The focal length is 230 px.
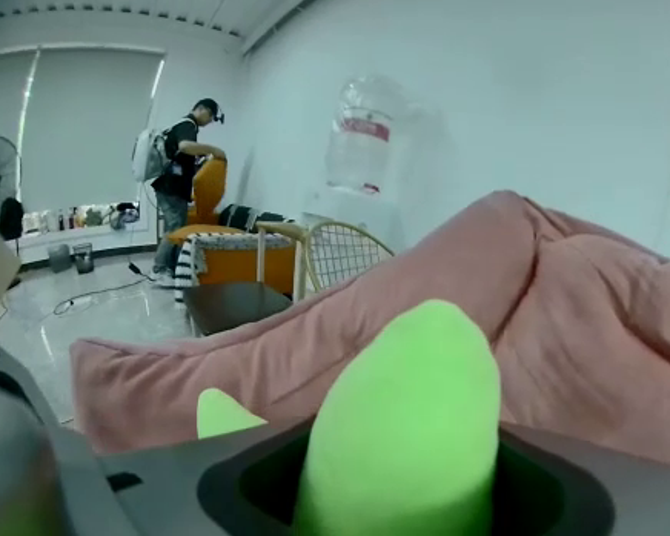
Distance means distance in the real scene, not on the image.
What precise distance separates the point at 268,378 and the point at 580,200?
878 mm

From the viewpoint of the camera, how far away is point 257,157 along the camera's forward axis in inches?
81.24

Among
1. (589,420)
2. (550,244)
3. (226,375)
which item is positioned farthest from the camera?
(226,375)

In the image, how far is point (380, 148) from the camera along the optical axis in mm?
891

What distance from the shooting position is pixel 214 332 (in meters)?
0.655

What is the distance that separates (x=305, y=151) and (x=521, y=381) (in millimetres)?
1630

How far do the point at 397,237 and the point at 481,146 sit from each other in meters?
0.488

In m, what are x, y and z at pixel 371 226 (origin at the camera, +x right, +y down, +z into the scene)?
(0.145, -0.174, 0.962)

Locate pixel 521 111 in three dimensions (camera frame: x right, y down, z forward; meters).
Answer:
(0.579, -0.573, 0.563)

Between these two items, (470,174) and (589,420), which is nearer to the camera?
(589,420)

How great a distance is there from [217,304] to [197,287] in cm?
19.2

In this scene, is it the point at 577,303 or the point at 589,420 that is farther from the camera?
the point at 577,303

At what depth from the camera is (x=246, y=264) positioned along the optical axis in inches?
57.01

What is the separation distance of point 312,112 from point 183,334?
1.515 m

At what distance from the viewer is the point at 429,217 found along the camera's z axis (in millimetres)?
853

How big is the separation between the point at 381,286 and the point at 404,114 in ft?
3.214

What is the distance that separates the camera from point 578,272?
142 mm

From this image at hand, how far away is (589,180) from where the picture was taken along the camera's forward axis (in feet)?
1.360

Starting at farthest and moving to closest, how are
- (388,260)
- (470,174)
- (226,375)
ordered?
(470,174) → (388,260) → (226,375)

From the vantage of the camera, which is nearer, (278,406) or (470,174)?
(278,406)

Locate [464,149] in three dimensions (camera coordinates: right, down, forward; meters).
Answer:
(0.445, -0.455, 0.732)

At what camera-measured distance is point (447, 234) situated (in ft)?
0.930

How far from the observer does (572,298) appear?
13.6 centimetres
